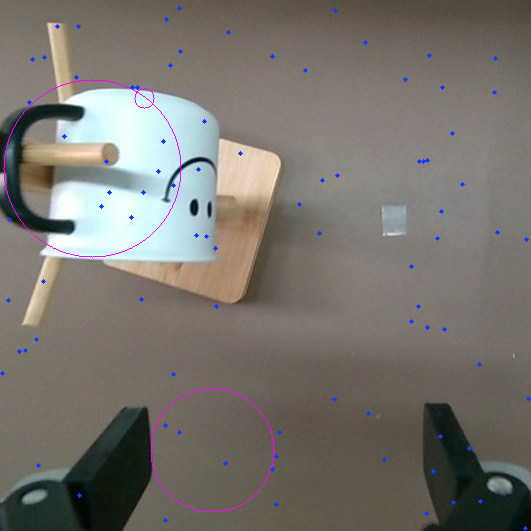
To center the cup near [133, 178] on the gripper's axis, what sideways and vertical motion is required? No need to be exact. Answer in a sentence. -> Correction is 85 mm to the left and 75 mm up.
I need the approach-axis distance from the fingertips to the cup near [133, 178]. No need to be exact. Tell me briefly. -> Approx. 109 mm.
